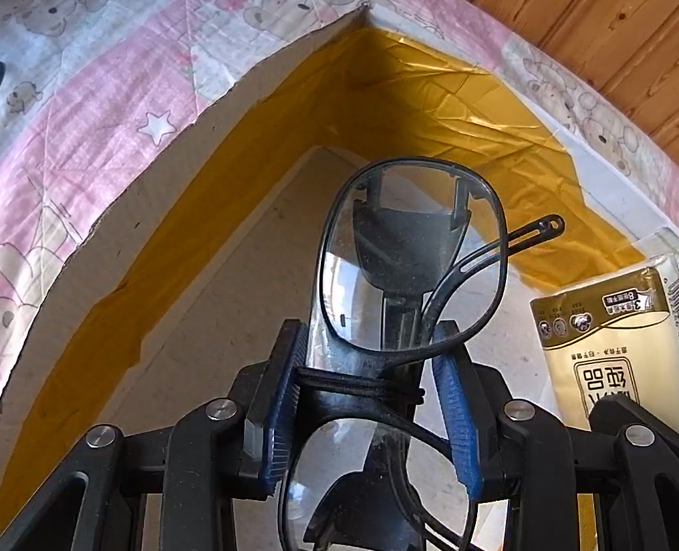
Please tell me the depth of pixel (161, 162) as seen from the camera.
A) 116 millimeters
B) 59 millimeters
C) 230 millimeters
A) 116 millimeters
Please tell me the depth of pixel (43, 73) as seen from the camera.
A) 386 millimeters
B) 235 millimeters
B) 235 millimeters
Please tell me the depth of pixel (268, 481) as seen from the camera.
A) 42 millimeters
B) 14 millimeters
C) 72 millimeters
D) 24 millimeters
C) 72 millimeters
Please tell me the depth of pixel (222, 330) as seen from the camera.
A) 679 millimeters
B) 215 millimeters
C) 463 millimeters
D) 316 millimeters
B) 215 millimeters
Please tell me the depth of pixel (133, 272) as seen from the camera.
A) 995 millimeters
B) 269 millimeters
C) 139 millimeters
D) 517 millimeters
C) 139 millimeters
